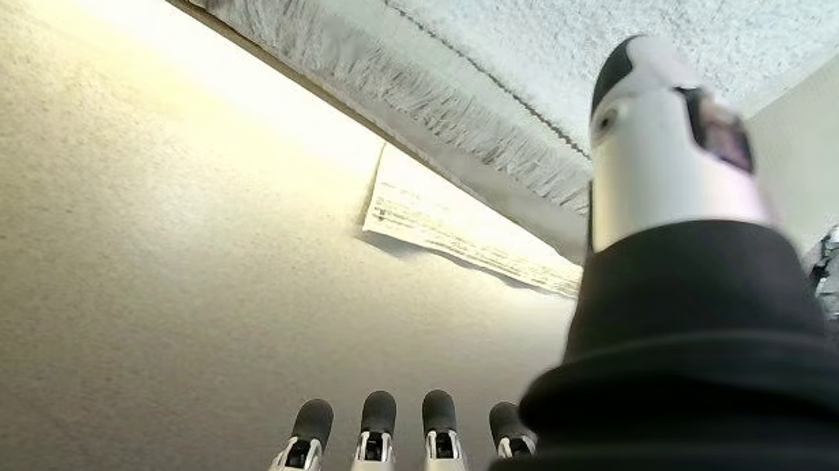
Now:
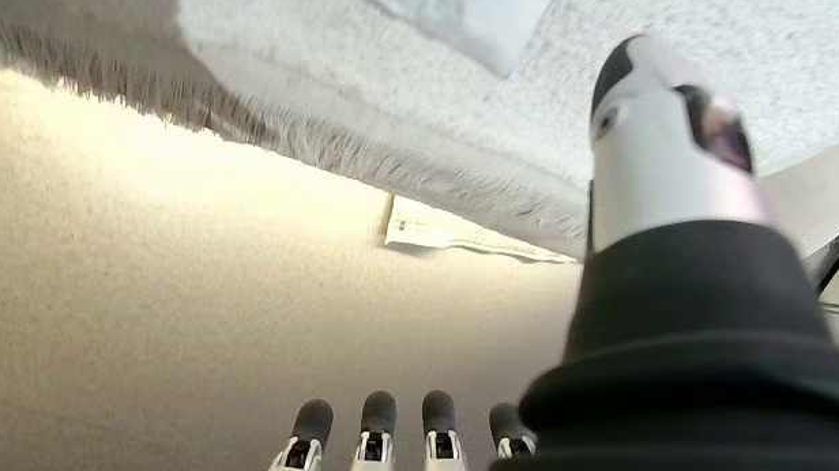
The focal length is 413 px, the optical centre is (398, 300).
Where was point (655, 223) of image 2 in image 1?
on the gripper
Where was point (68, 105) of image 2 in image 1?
[62, 35]
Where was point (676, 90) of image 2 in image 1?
on the gripper
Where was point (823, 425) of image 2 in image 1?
on the gripper
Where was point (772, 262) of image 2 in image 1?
on the gripper
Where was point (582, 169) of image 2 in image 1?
[542, 83]
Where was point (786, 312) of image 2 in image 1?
on the gripper
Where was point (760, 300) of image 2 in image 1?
on the gripper
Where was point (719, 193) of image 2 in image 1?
on the gripper
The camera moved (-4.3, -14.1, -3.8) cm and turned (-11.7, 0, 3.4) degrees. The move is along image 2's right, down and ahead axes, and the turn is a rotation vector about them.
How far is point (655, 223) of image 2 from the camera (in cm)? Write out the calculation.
In image 1: it moves with the camera, so can't triangulate
Depth by eye: about 6.0 cm
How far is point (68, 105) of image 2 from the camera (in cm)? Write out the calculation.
In image 1: (62, 35)
Lens distortion: small
Without the rotation = (62, 35) rotated by (11.7, 0, -3.4) degrees = (-16, -78)
Disparity in y = -78 - 105 = -183 px
Pixels from centre = -78 - 300 = -378 px
Depth = (focal length * move down - pixels from centre * move ahead) / disparity = (413 * (-14.1) - (-378) * (-3.8)) / (-183) = (-5823.3 - 1436.4) / (-183) = -7259.7 / (-183) = 39.7 cm
